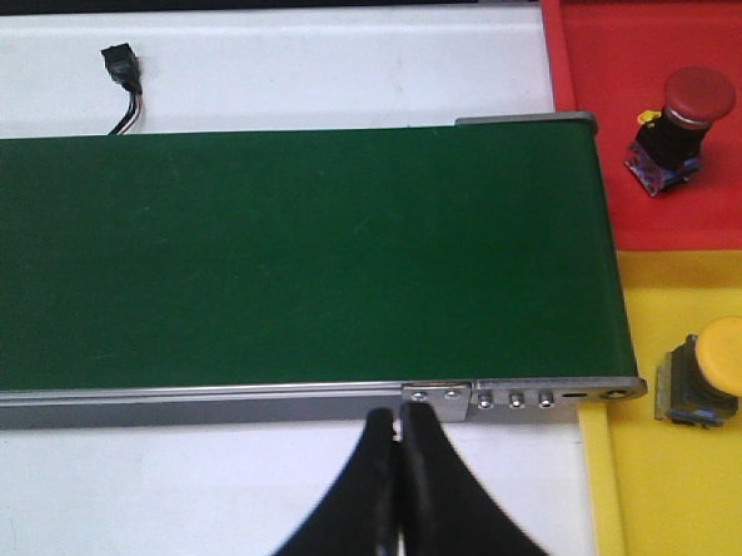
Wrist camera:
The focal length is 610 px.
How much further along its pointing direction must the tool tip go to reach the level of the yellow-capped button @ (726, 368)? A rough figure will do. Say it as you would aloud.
Fifteen centimetres.
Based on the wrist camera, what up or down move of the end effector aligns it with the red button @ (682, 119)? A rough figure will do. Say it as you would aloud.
Four centimetres up.
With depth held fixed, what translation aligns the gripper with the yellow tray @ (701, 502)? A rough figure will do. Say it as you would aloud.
Fifteen centimetres right; fifteen centimetres down.
